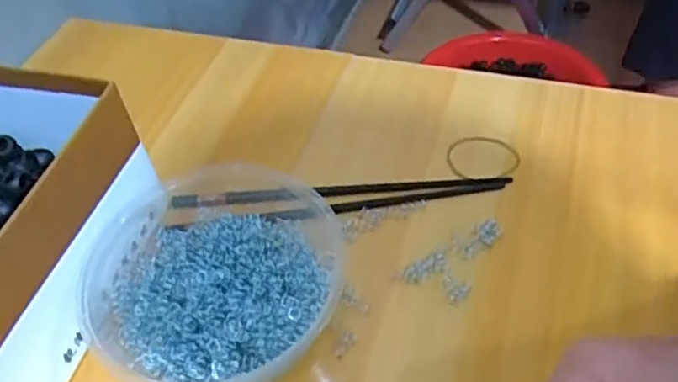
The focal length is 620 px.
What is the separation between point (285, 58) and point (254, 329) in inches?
11.03

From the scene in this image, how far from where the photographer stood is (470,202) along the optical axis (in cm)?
42.1

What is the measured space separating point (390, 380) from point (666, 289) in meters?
0.175

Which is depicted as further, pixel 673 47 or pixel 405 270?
pixel 673 47

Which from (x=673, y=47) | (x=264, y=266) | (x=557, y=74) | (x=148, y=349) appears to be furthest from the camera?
(x=557, y=74)

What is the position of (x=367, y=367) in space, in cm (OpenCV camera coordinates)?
(1.6, 9.9, 34.8)

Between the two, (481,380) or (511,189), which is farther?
(511,189)

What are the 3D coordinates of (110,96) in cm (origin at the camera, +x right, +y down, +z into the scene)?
(-13.5, -5.6, 36.6)

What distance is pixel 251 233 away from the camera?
0.384 m

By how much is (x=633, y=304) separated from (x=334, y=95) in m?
0.269

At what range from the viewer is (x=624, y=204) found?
0.413m

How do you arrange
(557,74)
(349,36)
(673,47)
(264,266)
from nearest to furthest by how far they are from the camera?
1. (264,266)
2. (673,47)
3. (557,74)
4. (349,36)

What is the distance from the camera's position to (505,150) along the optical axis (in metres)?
0.449

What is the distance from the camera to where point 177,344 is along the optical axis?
13.08 inches

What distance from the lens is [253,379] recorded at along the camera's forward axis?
30.2 centimetres

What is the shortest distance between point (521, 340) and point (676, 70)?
0.878 meters

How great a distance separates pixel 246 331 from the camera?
1.088 feet

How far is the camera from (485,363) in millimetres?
347

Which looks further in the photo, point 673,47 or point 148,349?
point 673,47

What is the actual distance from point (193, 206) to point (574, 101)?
0.984ft

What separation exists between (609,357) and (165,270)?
244mm

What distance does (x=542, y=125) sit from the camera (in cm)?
46.4

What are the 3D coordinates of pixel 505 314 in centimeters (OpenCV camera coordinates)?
(9.8, 7.3, 36.4)
